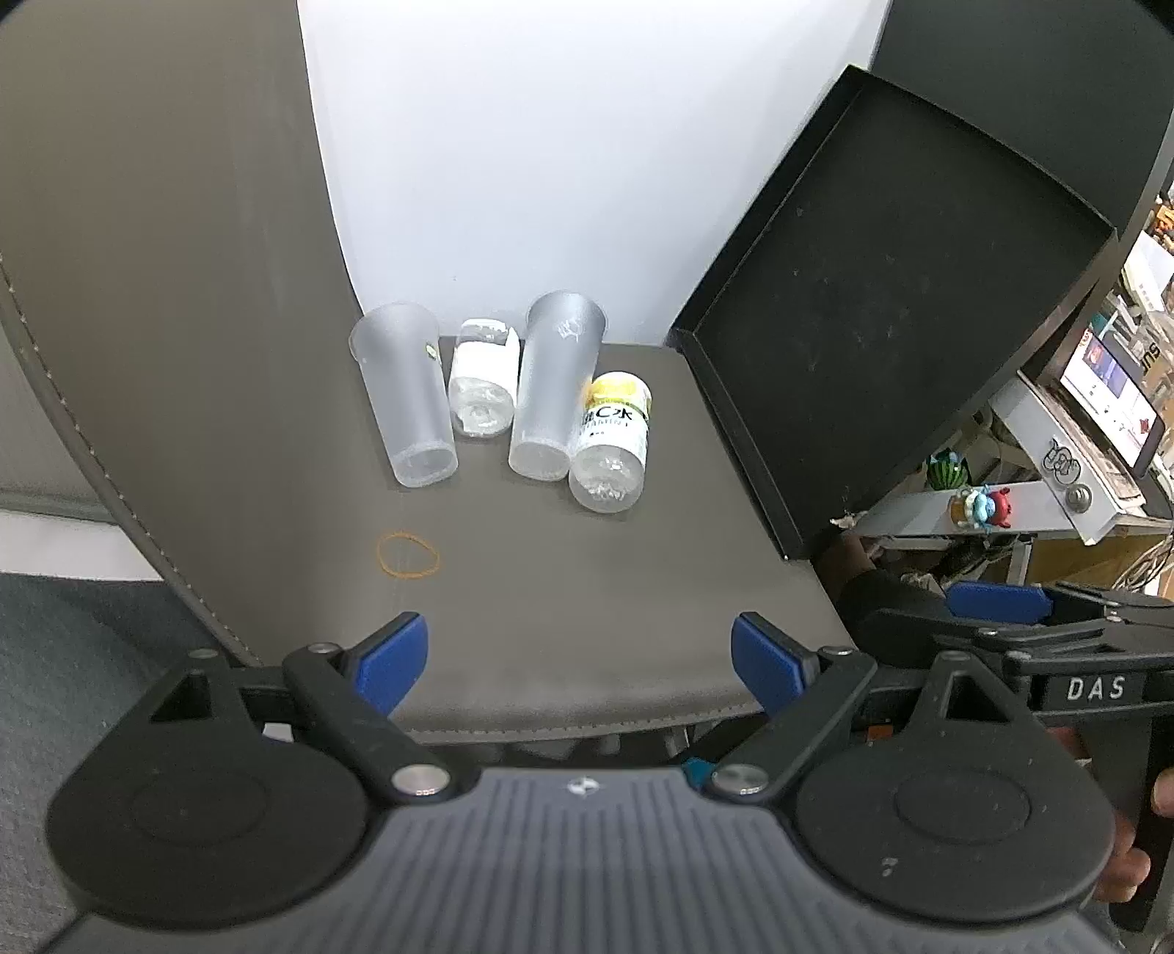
1. Find the yellow-labelled bottle and give the pixel.
<613, 441>
2. Give the pixel coordinates of the black tray.
<881, 323>
3. Give a pixel on the grey leather chair seat, and its distance along the optical axis in millimeters.
<588, 588>, 417 mm
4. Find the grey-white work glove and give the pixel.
This image doesn't seem to have a grey-white work glove in it.
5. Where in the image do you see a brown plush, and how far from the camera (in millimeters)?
I don't see any brown plush in this image.
